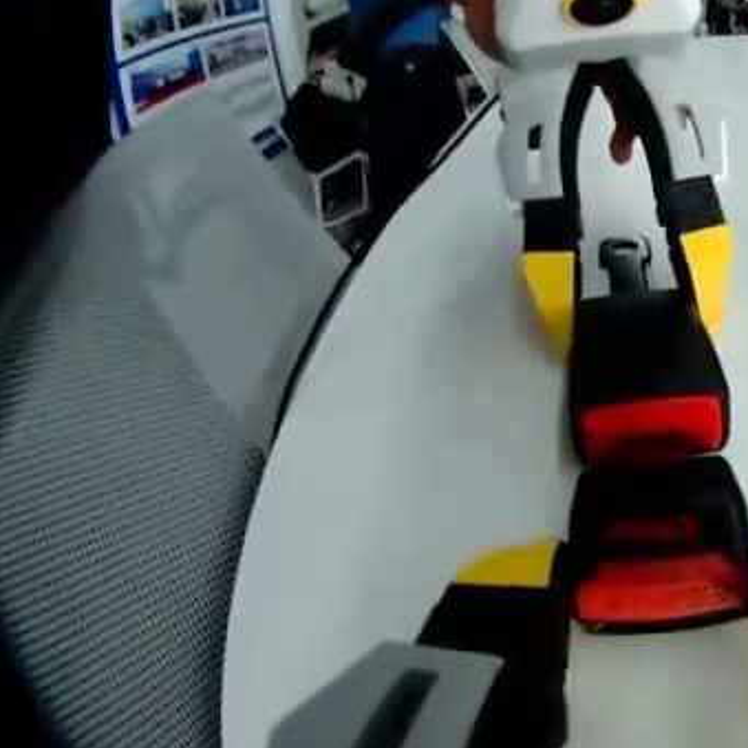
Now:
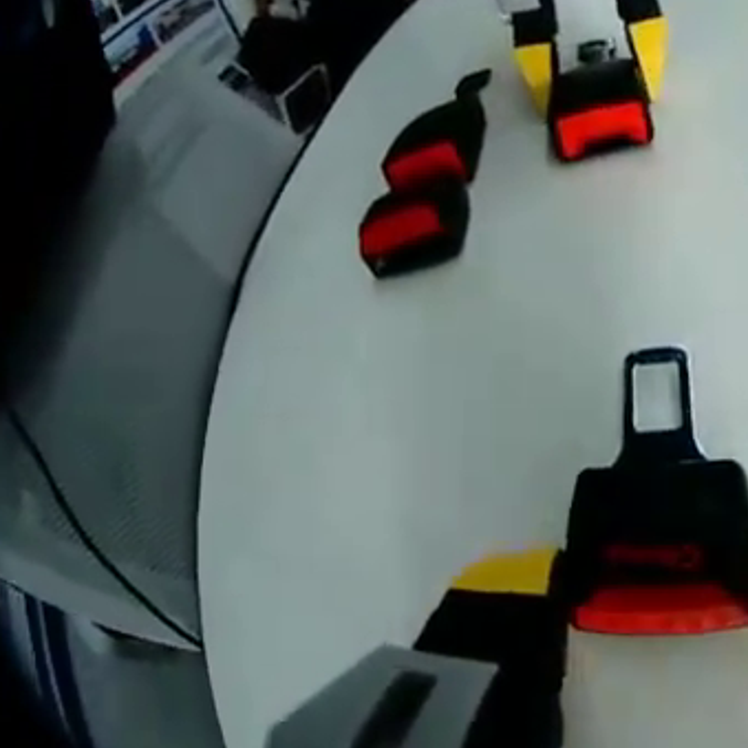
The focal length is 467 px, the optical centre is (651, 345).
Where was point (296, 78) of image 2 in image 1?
[336, 160]
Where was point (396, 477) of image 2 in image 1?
out of view
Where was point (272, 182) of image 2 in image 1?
[305, 312]
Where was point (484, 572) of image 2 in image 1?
on the gripper
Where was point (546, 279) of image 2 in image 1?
out of view
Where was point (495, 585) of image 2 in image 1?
on the gripper
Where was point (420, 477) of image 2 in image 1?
out of view
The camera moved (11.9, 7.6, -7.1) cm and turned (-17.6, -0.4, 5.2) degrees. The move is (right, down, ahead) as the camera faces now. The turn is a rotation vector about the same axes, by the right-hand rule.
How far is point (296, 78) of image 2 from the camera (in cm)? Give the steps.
Same point in image 1: (336, 160)
Lens distortion: too large to triangulate
Depth by eye ≈ 114.5 cm
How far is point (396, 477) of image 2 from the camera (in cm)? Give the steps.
Same point in image 1: out of view, so can't triangulate
Depth by eye ≈ 15.3 cm
